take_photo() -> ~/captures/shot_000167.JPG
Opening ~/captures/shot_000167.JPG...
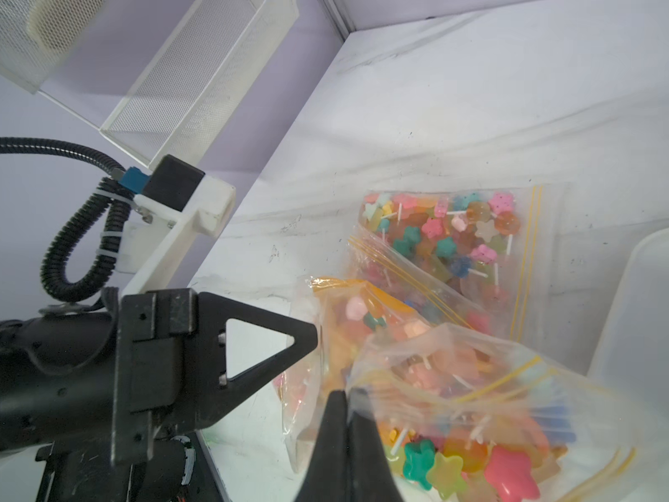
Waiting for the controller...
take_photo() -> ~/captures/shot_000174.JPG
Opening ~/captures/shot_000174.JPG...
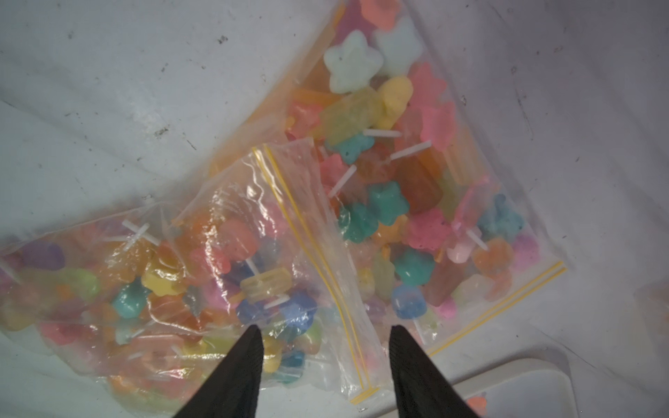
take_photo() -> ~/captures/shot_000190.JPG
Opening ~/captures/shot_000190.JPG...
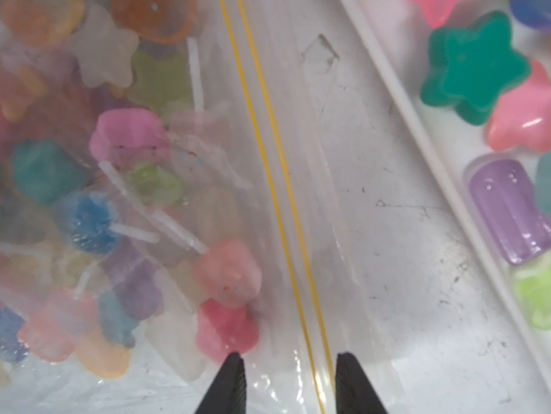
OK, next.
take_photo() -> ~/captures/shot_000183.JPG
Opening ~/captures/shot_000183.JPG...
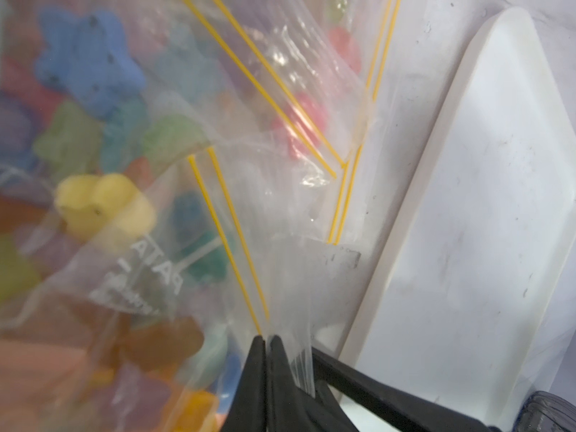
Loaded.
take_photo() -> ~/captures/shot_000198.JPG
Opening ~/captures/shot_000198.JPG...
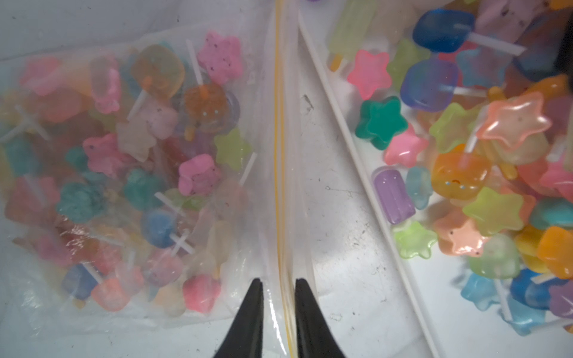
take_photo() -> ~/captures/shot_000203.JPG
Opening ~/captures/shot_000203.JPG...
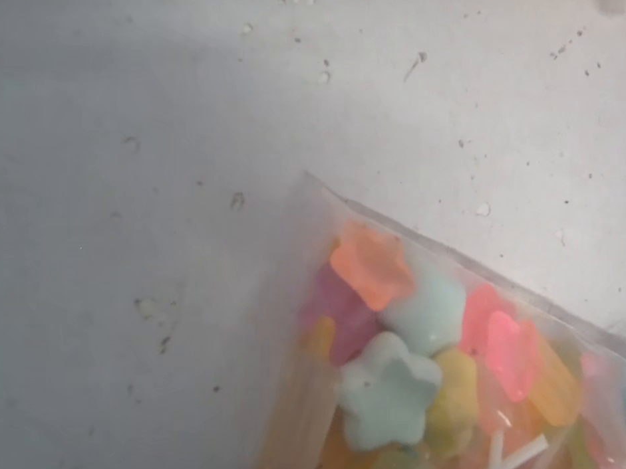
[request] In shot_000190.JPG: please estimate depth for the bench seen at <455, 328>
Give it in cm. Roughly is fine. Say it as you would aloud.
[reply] Eleven centimetres.
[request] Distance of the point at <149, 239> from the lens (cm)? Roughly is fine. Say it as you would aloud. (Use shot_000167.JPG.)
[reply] Seventeen centimetres.
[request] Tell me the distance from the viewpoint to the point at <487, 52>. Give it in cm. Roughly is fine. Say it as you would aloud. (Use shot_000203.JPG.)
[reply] Twelve centimetres.
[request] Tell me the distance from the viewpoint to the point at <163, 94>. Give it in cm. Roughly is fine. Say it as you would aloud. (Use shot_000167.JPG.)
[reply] Forty-three centimetres.
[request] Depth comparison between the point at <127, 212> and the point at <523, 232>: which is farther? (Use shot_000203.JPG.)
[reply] The point at <523, 232>.
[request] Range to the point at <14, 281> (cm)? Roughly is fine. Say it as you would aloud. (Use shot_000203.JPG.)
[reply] Eight centimetres.
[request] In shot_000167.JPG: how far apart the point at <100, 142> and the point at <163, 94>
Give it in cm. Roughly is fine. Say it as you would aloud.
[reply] Twelve centimetres.
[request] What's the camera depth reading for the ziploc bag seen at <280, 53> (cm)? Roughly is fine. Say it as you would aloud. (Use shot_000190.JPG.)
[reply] Ten centimetres.
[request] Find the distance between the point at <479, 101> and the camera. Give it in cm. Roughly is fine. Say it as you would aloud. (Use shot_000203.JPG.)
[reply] Twelve centimetres.
